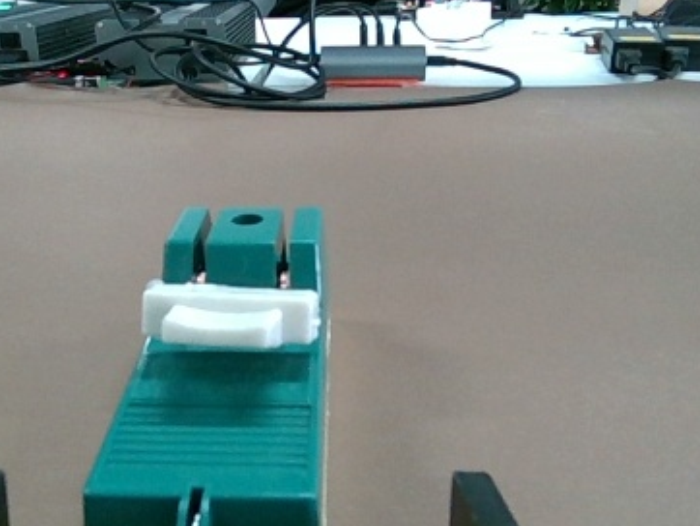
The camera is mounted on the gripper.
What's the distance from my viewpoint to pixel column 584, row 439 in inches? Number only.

7.8

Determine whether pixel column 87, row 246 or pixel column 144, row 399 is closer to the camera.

pixel column 144, row 399

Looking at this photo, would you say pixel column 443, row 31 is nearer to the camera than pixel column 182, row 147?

No

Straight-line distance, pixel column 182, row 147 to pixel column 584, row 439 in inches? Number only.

13.0

